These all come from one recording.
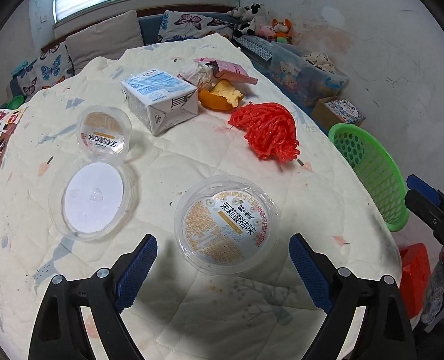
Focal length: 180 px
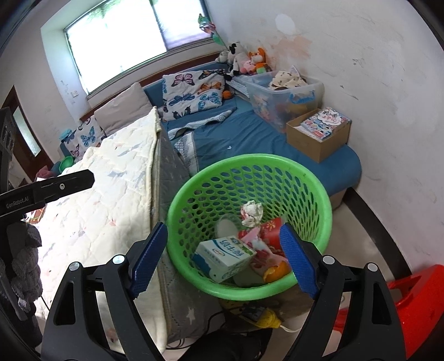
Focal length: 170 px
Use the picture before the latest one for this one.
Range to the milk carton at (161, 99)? 16.8 cm
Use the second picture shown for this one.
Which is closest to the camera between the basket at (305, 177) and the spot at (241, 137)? the basket at (305, 177)
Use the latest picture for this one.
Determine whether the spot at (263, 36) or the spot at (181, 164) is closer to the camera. the spot at (181, 164)
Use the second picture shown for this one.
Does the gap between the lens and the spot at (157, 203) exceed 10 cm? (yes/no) yes
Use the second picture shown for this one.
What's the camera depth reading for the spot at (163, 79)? 137.2 cm
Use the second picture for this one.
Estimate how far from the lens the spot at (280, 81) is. 75.5 cm
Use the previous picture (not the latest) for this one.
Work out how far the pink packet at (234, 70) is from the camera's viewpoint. 22.3 cm
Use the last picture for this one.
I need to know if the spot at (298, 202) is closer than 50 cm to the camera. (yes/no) yes
